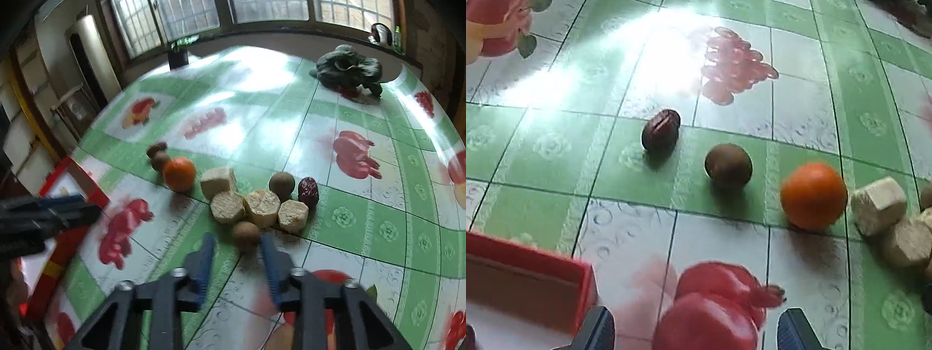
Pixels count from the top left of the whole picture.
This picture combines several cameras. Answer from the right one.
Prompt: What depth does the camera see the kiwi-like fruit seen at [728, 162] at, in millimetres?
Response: The depth is 191 mm.

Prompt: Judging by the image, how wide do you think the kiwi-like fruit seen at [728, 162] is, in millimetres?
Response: It's about 24 mm across.

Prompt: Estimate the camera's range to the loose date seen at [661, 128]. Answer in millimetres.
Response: Roughly 204 mm from the viewpoint.

